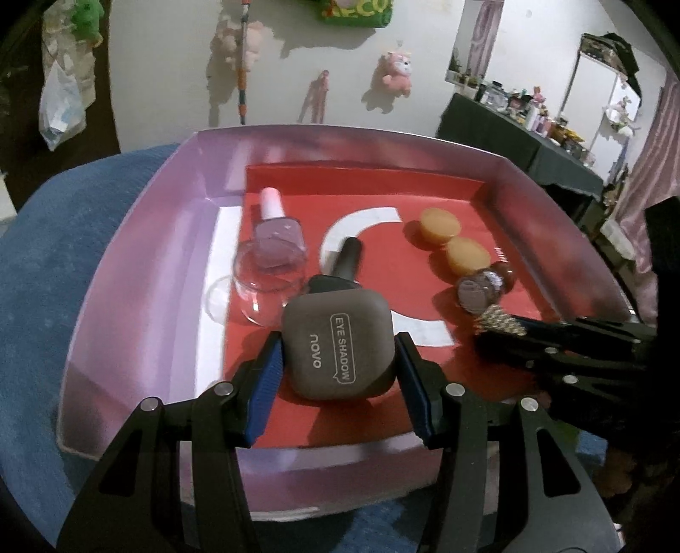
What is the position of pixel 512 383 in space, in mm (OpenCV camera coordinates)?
(115, 73, 132)

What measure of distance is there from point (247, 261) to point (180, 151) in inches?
3.74

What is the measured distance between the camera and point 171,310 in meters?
0.134

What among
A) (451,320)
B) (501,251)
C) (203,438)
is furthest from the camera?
(501,251)

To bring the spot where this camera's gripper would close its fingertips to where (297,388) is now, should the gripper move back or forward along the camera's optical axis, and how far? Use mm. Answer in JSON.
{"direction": "back", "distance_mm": 21}

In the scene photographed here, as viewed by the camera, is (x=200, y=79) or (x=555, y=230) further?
(x=200, y=79)

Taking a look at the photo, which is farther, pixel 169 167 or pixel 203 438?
pixel 169 167

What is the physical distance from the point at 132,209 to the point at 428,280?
193 mm

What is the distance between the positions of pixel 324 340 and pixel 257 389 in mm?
38

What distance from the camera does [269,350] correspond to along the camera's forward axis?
0.102m

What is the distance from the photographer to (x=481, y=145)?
110.5 cm

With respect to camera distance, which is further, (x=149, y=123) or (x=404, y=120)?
(x=404, y=120)

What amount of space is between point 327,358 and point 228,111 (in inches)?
51.91

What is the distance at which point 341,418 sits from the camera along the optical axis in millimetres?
114

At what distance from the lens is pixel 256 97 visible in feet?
3.288

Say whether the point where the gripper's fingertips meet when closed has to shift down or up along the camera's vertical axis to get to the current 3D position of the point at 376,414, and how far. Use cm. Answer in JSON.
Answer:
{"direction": "down", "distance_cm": 3.7}

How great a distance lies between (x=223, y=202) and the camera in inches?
8.49

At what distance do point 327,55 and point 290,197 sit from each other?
1.171 m

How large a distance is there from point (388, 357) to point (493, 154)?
0.843ft

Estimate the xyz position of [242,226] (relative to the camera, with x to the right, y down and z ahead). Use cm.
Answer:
(-7.5, -3.6, 19.8)

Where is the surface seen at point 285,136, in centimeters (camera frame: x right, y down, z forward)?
(-4.2, -11.1, 19.3)

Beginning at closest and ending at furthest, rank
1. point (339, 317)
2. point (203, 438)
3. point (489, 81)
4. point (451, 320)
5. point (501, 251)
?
point (203, 438), point (339, 317), point (451, 320), point (501, 251), point (489, 81)

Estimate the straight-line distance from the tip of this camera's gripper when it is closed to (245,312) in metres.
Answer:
0.058

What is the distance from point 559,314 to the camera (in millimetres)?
177

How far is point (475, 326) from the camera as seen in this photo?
0.162 metres

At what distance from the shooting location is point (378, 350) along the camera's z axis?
0.107 metres

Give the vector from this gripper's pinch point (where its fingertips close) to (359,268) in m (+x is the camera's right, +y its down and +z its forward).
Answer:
(0.016, -0.037, 0.054)
